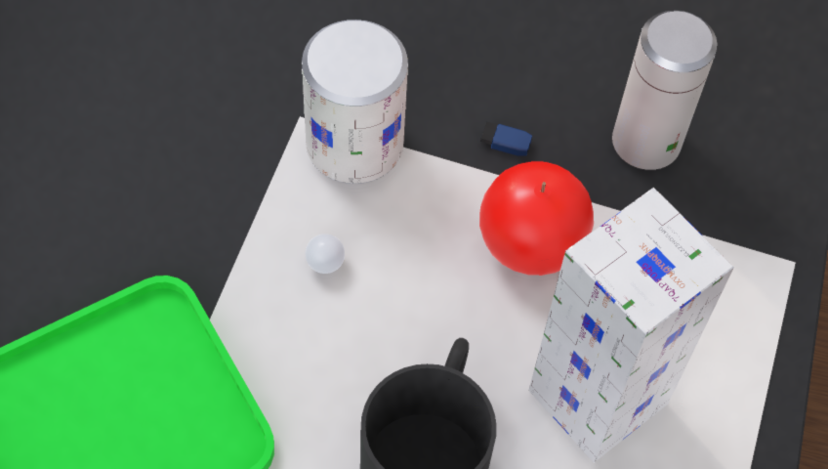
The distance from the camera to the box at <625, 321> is 82 centimeters.
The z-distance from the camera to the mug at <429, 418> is 99 centimeters.
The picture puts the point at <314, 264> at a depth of 103 centimeters.
